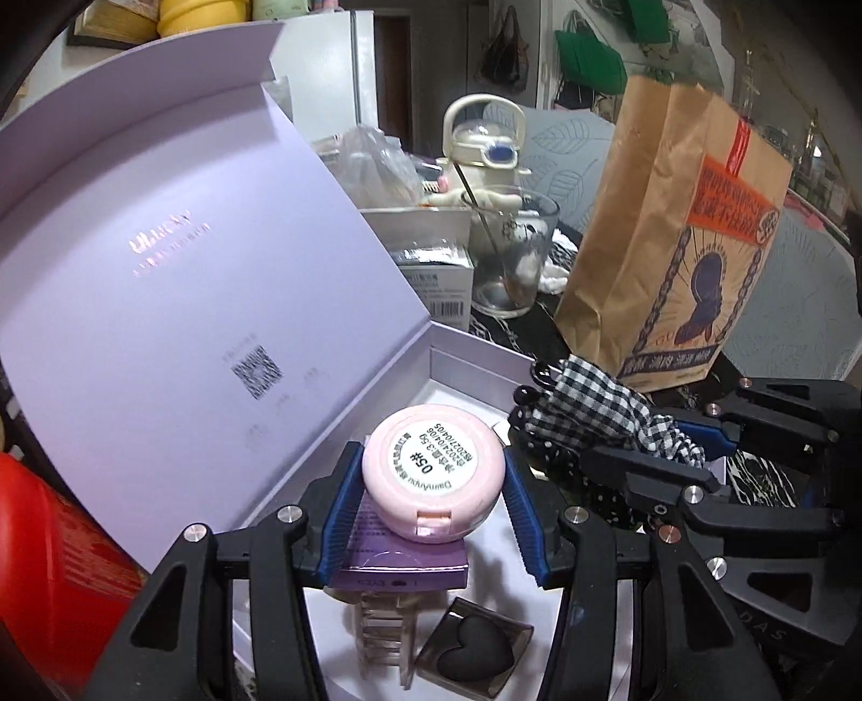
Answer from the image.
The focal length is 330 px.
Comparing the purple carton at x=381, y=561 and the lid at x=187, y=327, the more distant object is the lid.
